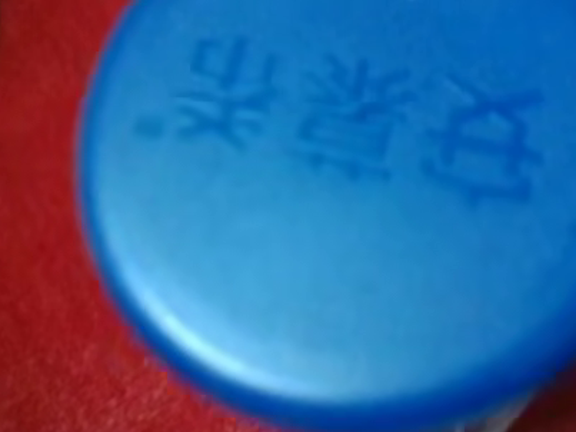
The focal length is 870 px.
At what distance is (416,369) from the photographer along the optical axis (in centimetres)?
6.5

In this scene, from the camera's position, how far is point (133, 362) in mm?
247

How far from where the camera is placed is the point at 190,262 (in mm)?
70

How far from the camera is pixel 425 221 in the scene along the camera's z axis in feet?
0.224

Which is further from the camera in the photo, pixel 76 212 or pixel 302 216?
pixel 76 212

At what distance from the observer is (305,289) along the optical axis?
0.068m

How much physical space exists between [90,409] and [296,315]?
0.192 meters

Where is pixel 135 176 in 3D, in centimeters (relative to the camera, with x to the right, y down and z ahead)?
(-1.3, -0.3, 7.3)

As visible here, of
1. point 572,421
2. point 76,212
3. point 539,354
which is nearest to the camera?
point 539,354

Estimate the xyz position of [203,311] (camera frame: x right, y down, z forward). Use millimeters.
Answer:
(-7, 7, 69)

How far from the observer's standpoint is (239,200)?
2.77 inches

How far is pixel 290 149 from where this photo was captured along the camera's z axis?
0.071 meters

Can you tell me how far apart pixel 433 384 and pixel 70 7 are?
25.0 cm

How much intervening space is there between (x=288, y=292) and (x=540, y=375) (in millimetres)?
20

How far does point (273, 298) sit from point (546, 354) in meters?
0.021

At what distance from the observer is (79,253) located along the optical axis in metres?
0.260

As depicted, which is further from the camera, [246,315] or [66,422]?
[66,422]

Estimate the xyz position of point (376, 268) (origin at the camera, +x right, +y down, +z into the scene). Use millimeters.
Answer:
(7, 4, 68)

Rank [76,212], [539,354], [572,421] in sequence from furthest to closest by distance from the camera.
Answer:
[76,212]
[572,421]
[539,354]

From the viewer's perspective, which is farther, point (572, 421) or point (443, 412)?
point (572, 421)

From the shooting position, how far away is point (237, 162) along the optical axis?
7.2 cm

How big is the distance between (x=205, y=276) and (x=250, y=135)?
0.041 ft
